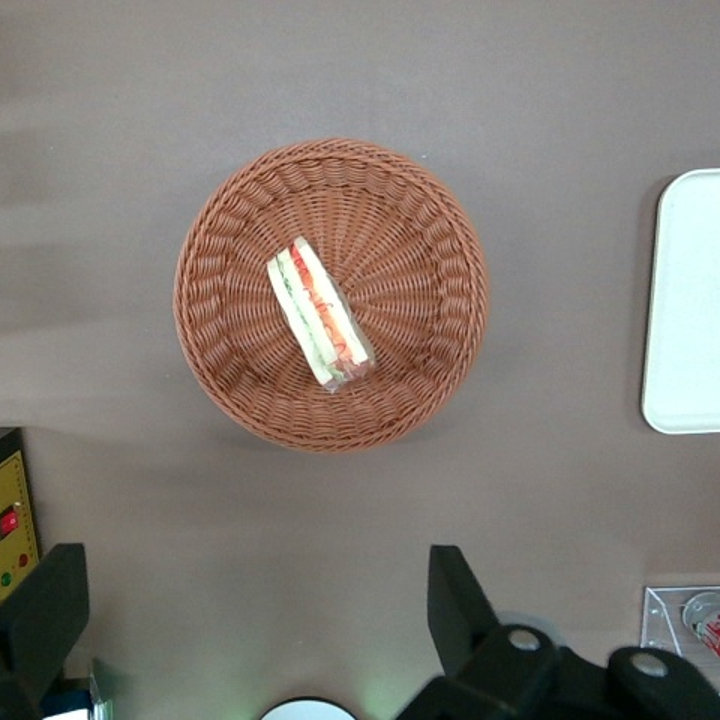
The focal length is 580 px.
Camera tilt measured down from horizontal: 77 deg
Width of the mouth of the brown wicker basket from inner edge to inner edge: 275 millimeters
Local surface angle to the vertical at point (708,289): 89 deg
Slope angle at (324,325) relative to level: 37 deg
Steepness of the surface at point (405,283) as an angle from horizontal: 1 deg
